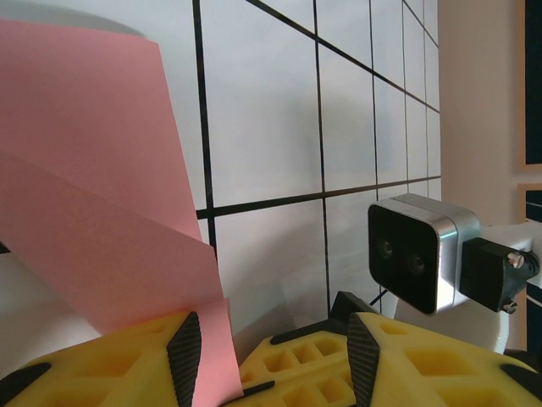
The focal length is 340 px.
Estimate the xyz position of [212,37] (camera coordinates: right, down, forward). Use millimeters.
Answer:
(-24, -71, 142)

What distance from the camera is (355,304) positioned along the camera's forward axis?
0.178 m

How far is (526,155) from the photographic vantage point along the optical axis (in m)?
0.522

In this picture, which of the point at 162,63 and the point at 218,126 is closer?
the point at 162,63

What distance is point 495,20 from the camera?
524mm

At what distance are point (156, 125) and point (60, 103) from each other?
3.1cm

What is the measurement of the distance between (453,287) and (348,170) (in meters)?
0.132

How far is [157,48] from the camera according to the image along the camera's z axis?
0.116 meters

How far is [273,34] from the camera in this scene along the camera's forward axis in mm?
176

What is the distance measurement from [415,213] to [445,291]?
0.033m

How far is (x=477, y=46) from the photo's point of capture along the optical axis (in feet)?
1.770

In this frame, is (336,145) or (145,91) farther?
(336,145)

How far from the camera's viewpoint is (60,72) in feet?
0.296

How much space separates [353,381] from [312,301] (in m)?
0.118

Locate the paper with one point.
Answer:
[93, 195]

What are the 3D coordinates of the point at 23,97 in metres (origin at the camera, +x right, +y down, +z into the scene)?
(-0.062, -0.027, 0.084)

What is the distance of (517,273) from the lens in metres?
0.129
